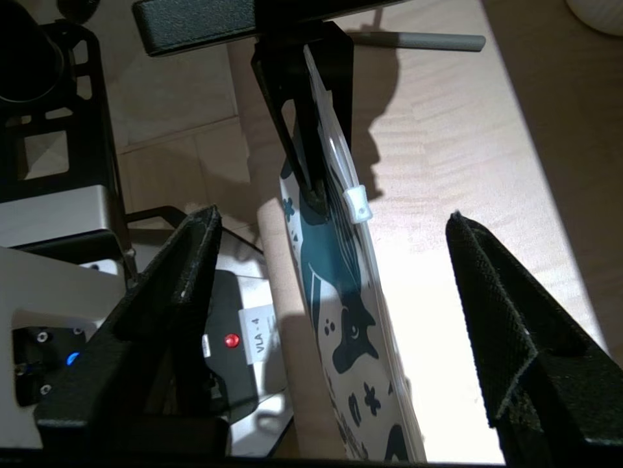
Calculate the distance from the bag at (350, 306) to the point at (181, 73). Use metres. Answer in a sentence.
distance from the bag at (350, 306) to the point at (181, 73) is roughly 1.261 metres

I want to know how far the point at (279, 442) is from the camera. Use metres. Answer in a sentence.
In camera coordinates, the point at (279, 442) has a depth of 0.770 metres.

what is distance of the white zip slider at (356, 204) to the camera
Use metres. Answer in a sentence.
Along the camera's viewing axis, the white zip slider at (356, 204) is 0.144 metres out.

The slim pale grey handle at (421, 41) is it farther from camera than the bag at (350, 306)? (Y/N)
Y

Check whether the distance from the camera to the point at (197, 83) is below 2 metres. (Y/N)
Y

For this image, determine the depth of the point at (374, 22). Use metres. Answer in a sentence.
The point at (374, 22) lies at roughly 0.353 metres from the camera.

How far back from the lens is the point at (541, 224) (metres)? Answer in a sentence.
The camera sees the point at (541, 224) at a depth of 0.298 metres.

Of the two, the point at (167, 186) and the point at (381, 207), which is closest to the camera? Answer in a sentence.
Of the point at (167, 186) and the point at (381, 207), the lower depth value goes to the point at (381, 207).

